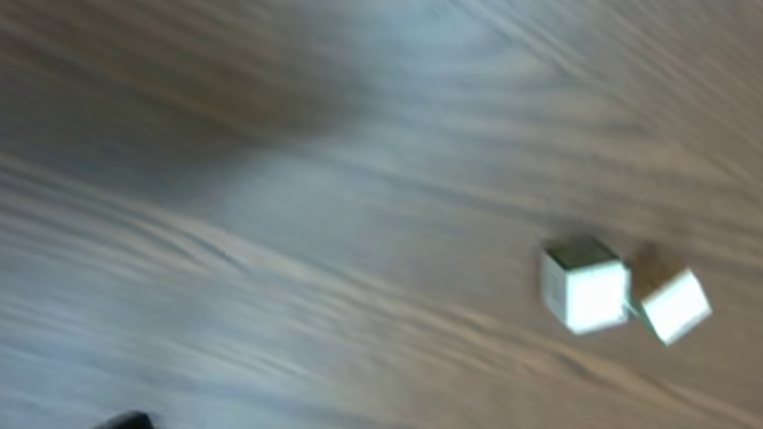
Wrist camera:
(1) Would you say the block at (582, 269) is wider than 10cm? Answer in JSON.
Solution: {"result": false}
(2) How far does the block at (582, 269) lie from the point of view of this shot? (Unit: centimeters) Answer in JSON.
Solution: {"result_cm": 27.5}
